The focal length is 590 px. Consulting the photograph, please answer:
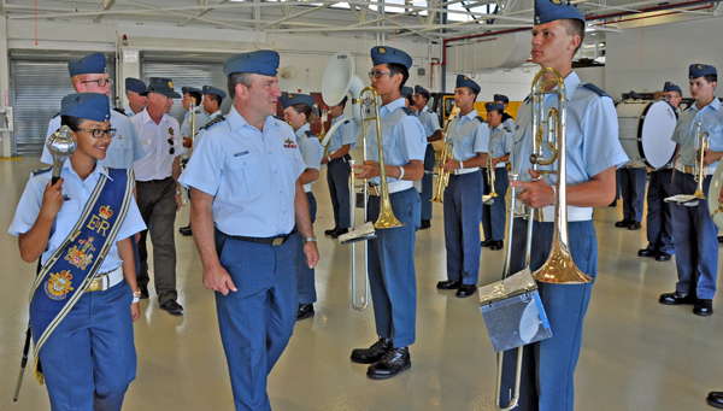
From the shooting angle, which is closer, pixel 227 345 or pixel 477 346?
pixel 227 345

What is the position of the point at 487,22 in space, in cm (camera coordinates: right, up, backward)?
(434, 632, -2023)

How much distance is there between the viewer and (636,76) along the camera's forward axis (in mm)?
16203

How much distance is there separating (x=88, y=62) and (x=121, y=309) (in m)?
1.79

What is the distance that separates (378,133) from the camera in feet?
11.5

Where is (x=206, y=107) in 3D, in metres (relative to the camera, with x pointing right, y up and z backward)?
(-2.06, 1.30, -7.82)

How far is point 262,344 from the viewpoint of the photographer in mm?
2680

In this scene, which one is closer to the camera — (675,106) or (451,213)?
(451,213)

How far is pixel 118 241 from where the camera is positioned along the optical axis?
247cm

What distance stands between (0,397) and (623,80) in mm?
16936

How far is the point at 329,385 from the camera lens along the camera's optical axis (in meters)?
3.57

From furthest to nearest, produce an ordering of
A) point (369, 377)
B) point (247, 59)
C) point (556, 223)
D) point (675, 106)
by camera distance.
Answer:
point (675, 106) > point (369, 377) > point (247, 59) > point (556, 223)

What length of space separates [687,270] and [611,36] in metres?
13.6

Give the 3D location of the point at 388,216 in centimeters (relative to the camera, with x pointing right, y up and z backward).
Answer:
(17, -7, -358)

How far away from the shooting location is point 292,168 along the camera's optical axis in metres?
2.82

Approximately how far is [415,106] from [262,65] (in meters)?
7.32

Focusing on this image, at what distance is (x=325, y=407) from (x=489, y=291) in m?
1.56

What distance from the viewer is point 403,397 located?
3.42m

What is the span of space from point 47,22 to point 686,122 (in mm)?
17428

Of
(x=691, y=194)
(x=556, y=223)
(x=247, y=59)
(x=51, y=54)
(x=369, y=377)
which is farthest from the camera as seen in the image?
(x=51, y=54)

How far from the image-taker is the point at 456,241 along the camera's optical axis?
18.6 ft

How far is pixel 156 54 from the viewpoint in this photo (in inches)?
720

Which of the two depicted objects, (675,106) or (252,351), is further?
(675,106)
